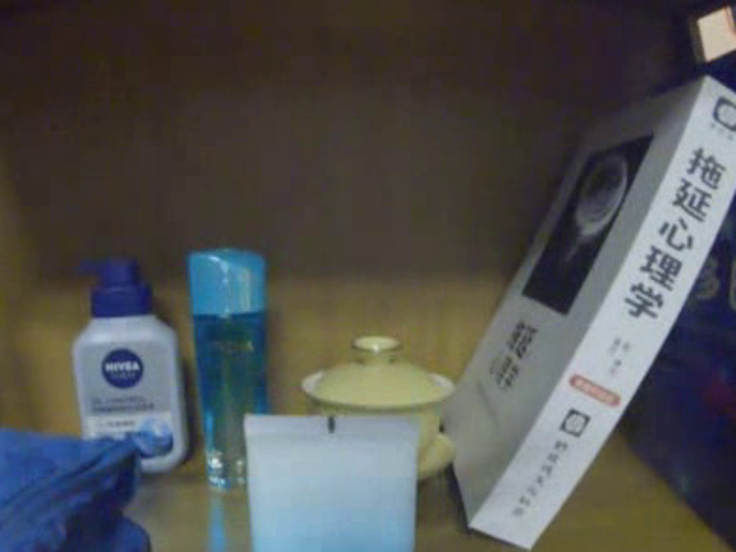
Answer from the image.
The straight-line distance between the lidded cream cup located at (378, 387) and the slim blue bottle located at (230, 353) is 77 mm.
The lidded cream cup located at (378, 387) sits 292 mm from the camera.
Given the slim blue bottle located at (230, 353) and pixel (276, 218), the farther one from the lens is pixel (276, 218).
